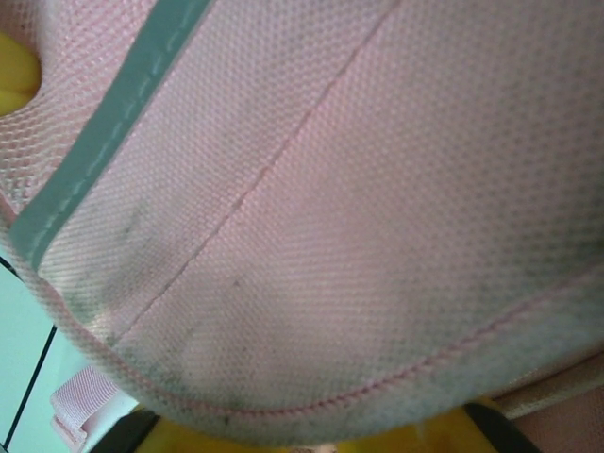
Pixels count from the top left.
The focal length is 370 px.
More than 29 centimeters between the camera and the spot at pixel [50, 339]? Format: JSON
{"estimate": false}
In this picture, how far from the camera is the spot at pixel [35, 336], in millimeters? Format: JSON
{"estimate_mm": 228}
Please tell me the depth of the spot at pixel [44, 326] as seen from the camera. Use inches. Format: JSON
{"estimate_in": 8.9}
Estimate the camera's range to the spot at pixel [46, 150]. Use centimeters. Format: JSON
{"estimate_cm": 7.6}
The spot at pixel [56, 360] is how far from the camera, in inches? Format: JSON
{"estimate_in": 8.7}
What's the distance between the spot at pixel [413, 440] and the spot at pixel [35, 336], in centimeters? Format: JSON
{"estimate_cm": 25.0}
